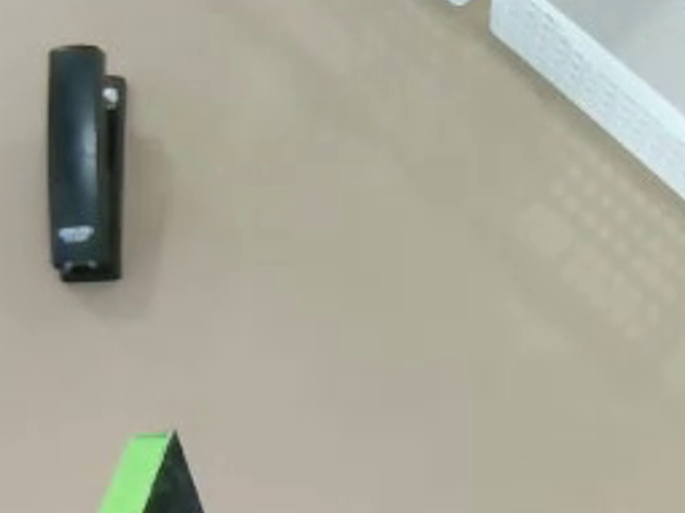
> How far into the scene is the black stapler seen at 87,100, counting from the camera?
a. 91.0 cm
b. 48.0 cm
b
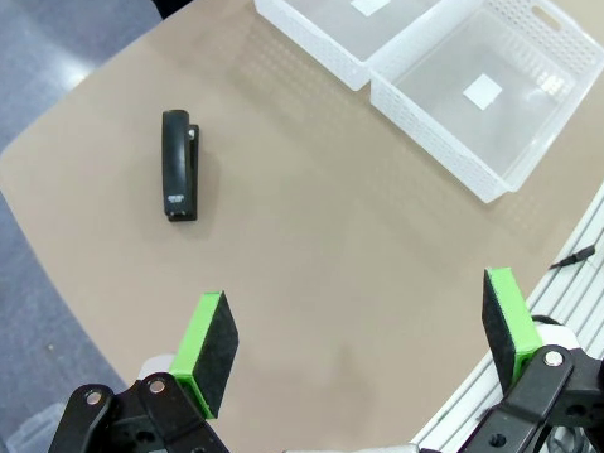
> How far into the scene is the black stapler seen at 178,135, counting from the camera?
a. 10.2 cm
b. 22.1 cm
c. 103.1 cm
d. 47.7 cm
d
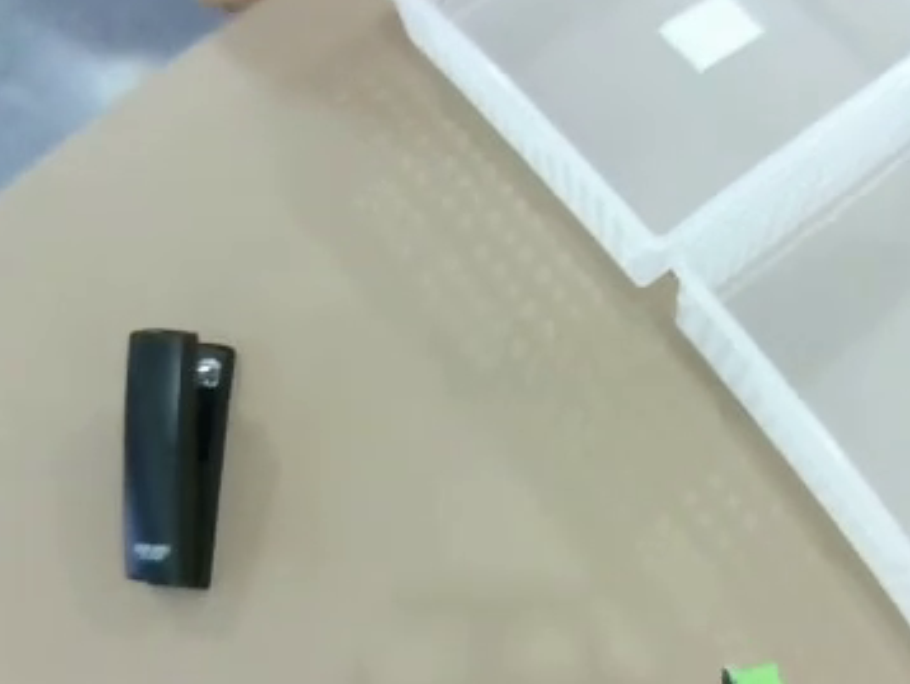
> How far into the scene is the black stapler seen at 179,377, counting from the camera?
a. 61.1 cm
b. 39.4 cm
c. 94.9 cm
b
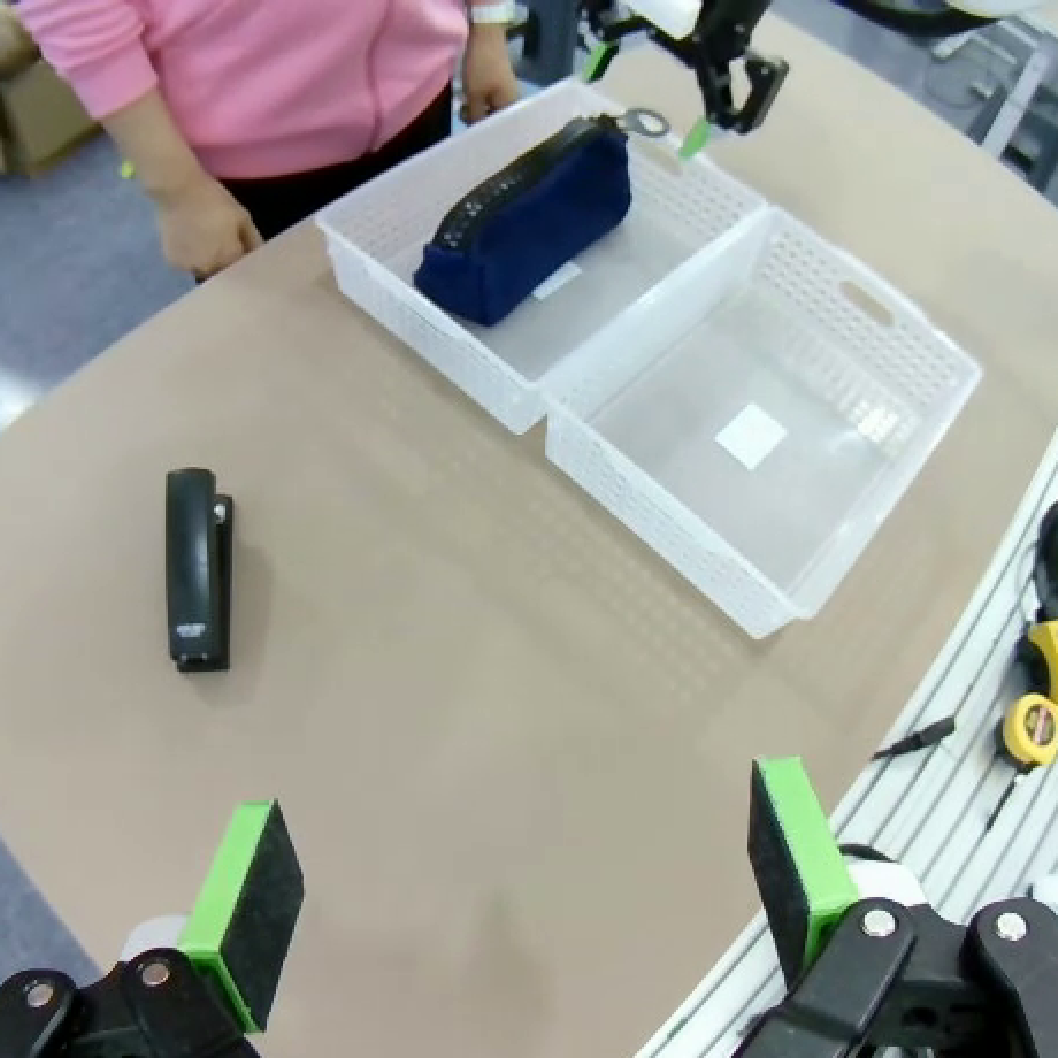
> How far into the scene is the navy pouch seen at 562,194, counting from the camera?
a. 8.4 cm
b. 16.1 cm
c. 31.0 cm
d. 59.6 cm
d
